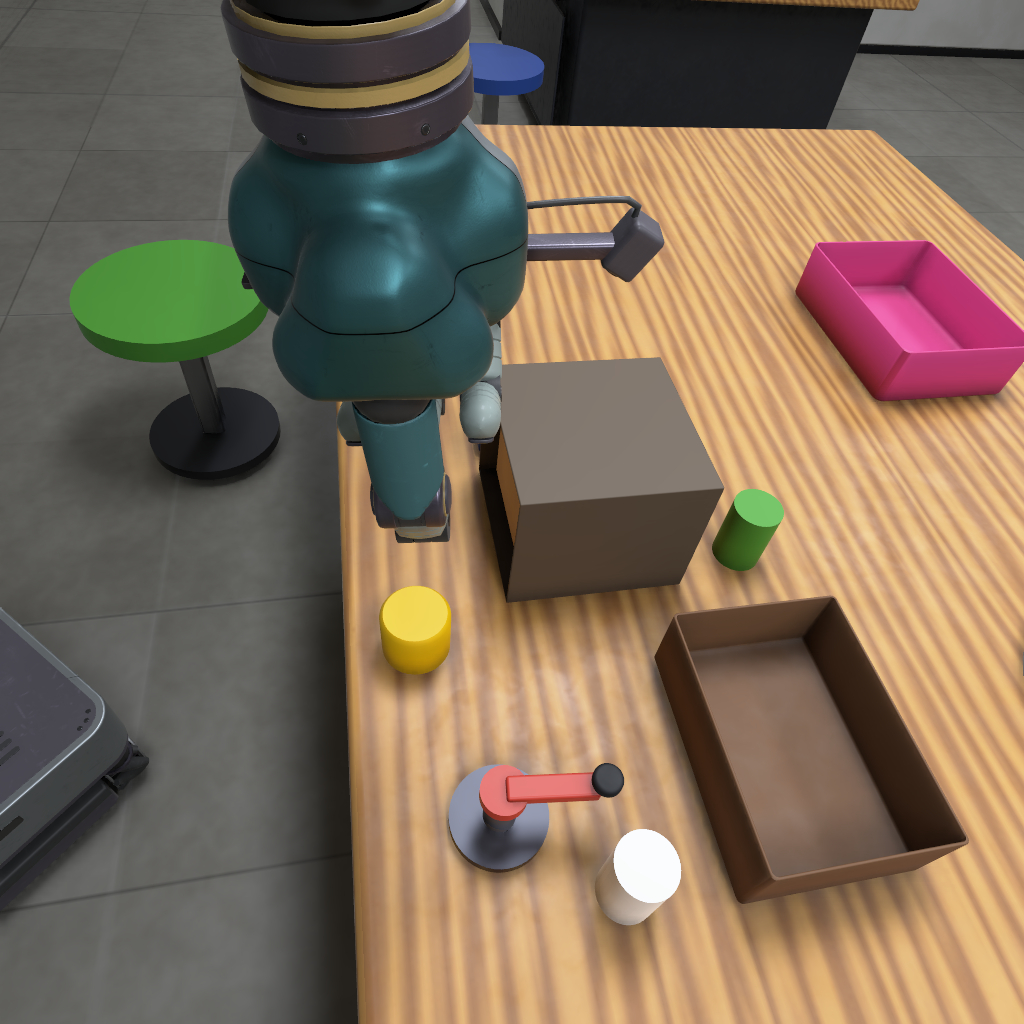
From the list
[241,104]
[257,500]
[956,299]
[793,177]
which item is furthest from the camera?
[241,104]

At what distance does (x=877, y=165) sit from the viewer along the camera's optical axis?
69.18 inches

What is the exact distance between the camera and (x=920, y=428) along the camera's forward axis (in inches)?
44.04

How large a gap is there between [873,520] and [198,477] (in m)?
1.608

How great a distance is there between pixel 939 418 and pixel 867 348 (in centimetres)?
15.9

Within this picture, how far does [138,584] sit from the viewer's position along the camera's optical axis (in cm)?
170.1

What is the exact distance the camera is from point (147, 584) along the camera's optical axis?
67.07 inches

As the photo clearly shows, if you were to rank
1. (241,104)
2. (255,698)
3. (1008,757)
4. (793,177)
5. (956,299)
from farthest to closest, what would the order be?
(241,104), (793,177), (255,698), (956,299), (1008,757)

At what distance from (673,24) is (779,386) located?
2.473 metres

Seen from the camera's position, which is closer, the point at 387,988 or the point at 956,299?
the point at 387,988

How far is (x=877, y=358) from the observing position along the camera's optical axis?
113.5 centimetres

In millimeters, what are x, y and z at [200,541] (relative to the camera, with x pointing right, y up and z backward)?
(-787, -75, -1797)

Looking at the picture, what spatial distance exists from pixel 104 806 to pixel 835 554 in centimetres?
134.4

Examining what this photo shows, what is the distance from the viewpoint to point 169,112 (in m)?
3.351

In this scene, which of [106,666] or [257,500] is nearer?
[106,666]

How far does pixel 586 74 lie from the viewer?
296.0cm

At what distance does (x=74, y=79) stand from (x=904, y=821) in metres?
4.492

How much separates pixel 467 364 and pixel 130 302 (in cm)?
159.8

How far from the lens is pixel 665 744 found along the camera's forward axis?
749 mm

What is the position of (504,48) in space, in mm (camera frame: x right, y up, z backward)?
(-30, 1858, -2850)

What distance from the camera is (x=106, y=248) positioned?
8.498 ft

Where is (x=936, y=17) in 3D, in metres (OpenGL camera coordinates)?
(2.828, 3.294, -4.737)

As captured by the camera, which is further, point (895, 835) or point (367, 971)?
point (895, 835)
